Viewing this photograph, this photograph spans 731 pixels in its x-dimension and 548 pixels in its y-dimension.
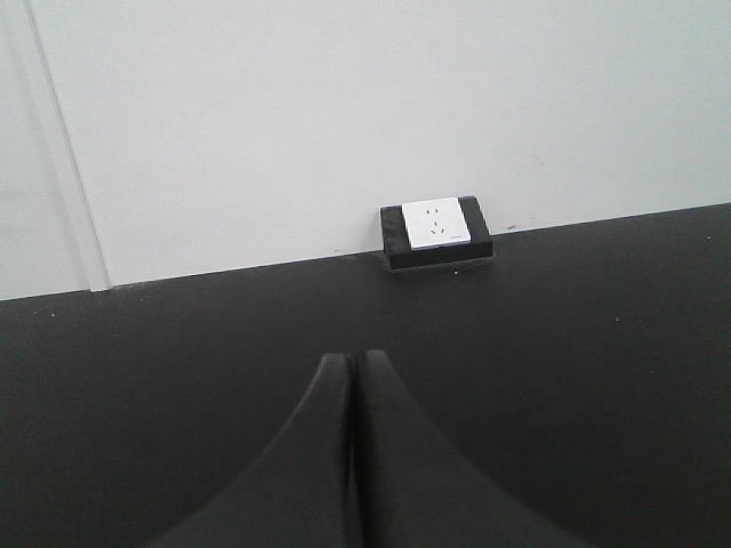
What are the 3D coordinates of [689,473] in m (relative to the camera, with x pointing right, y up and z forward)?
(0.228, -0.152, 0.382)

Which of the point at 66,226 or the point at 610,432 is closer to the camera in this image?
the point at 610,432

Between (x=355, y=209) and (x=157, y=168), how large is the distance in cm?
29.4

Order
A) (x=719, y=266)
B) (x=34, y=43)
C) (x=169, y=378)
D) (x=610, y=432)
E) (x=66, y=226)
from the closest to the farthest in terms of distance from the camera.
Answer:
(x=610, y=432) < (x=169, y=378) < (x=719, y=266) < (x=34, y=43) < (x=66, y=226)

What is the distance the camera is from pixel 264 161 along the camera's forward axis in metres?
0.821

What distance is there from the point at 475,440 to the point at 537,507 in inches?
3.12

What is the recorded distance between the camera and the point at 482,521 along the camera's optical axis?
0.065 meters

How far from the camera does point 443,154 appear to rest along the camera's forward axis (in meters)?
0.835

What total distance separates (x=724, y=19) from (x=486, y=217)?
0.426 metres

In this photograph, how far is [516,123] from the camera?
827mm

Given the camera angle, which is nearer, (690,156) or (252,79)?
(252,79)

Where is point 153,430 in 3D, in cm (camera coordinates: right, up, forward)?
(-17.6, -16.3, 50.4)

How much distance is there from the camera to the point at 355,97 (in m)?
0.799

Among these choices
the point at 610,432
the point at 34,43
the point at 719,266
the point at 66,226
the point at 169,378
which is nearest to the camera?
the point at 610,432

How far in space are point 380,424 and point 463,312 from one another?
57.3 cm

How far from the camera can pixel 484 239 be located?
791mm

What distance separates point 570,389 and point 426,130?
452 mm

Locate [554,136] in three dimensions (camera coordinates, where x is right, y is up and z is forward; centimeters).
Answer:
(29.9, 16.5, 83.8)

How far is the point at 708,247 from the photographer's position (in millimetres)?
735

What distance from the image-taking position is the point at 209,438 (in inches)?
19.06

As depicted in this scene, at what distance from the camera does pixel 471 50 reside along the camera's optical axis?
78.7cm

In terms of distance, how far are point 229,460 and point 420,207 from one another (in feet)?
1.598

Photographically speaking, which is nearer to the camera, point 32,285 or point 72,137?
point 72,137
